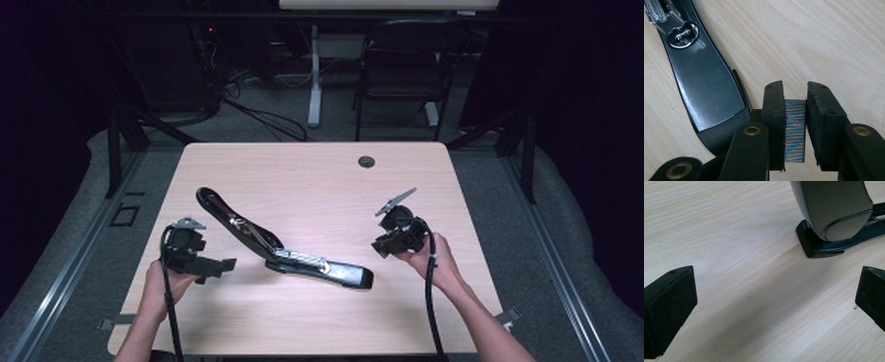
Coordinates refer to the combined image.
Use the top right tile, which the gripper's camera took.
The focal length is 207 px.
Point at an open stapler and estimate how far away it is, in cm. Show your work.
Pixel: (703, 86)
Opposite edges: (671, 64), (714, 45)
Apparent size = √((714 − 671)² + (64 − 45)²) = 47 px
Real size ≈ 4.0 cm
Distance = focal length × real size ÷ apparent size = 207 × 4.0 ÷ 47 = 17.6 cm
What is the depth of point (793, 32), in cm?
18.8
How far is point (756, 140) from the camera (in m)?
0.067
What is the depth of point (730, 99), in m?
0.163
